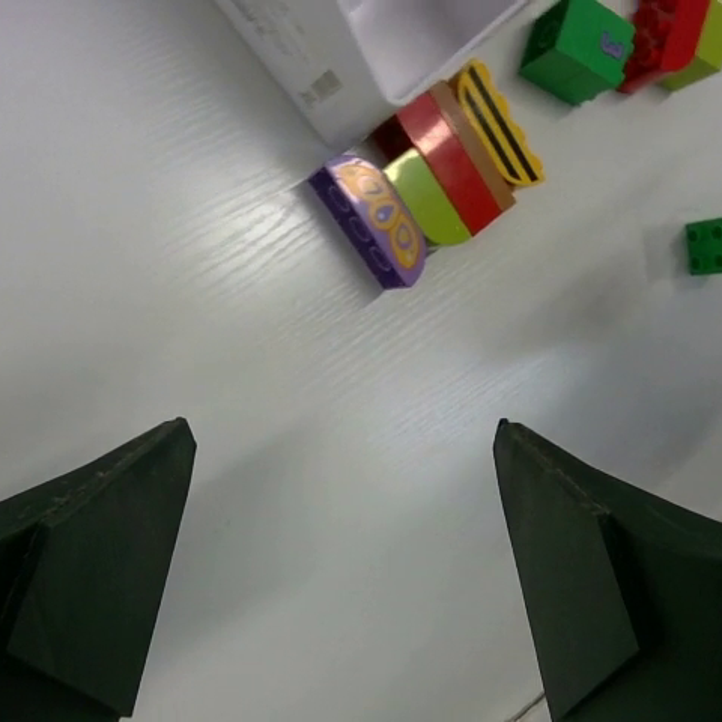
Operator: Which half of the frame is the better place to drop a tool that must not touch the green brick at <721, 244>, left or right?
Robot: Left.
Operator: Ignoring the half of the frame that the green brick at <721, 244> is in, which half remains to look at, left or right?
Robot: Left.
